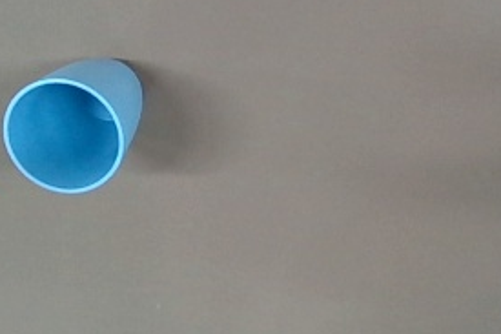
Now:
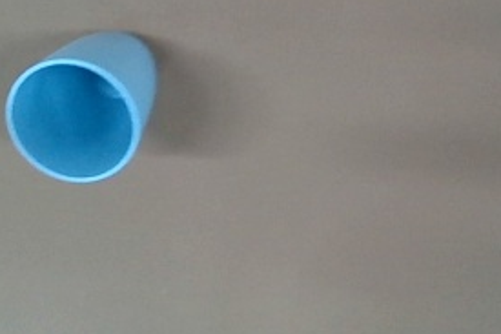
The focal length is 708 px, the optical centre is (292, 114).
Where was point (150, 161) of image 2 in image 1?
[139, 177]
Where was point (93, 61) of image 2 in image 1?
[82, 80]
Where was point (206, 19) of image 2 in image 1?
[188, 42]
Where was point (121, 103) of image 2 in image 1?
[111, 123]
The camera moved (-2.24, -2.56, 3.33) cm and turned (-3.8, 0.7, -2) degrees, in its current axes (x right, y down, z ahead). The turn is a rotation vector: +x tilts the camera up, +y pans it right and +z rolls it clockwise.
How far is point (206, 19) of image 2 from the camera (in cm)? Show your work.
Same point in image 1: (188, 42)
Lens distortion: small
Without the rotation = (188, 42) rotated by (3.8, -0.7, 2) degrees = (182, -10)
Parallax in y = -10 - 19 = -29 px
Pixels from centre = -10 - 114 = -124 px
Depth = (focal length × move down - pixels from centre × move ahead) / parallax = (708 × (-2.56) - (-124) × 3.33) / (-29) = (-1812.48 - (-412.92)) / (-29) = -1399.56 / (-29) = 48.3 cm
